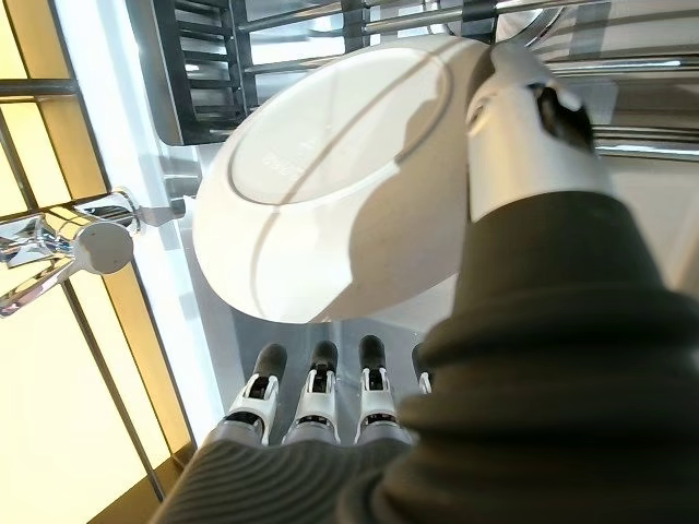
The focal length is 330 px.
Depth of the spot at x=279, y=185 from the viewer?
The depth is 14.2 centimetres.

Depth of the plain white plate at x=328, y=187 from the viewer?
The depth is 12.7 centimetres.

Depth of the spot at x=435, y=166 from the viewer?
The depth is 11.4 centimetres.

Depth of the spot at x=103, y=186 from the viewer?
The depth is 32.5 centimetres.

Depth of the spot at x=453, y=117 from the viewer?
The depth is 11.8 centimetres.

